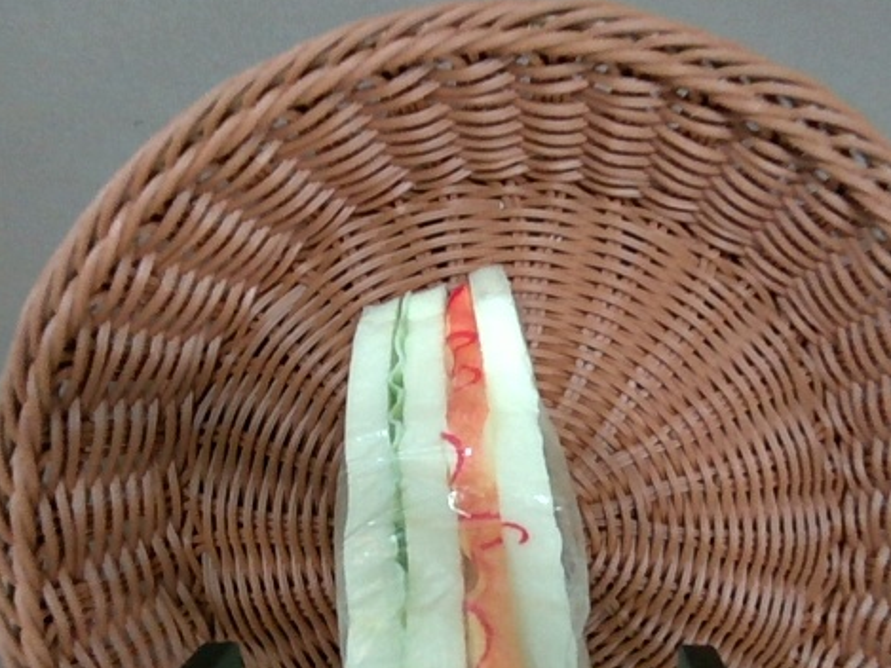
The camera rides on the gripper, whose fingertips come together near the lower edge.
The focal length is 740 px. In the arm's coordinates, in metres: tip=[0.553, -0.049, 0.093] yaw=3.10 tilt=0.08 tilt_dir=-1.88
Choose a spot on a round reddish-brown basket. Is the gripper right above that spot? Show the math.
Round reddish-brown basket: pixel (783, 372)
Going straight down, the gripper lands at: (465, 657)
Gap right in the picture ≈ 0.101 m
Gap up in the picture ≈ 0.060 m
Picture right, in the arm's axes = (cos(yaw), sin(yaw)) = (cos(3.10), sin(3.10)) = (-0.999, 0.042)
Picture up, in the arm's axes = (-sin(yaw), cos(yaw)) = (-0.042, -0.999)
Move = gap right · picture right + gap up · picture up = 0.101 · (-0.999, 0.042) + 0.060 · (-0.042, -0.999) = (-0.103, -0.056) m
Target = tip + move = (0.553, -0.049) + (-0.103, -0.056) = (0.450, -0.105) m
Length of the move = √((-0.103)² + (-0.056)²) = 0.117 m
Lined up (within 0.02 m)? 0.117 ≥ 0.02, so no
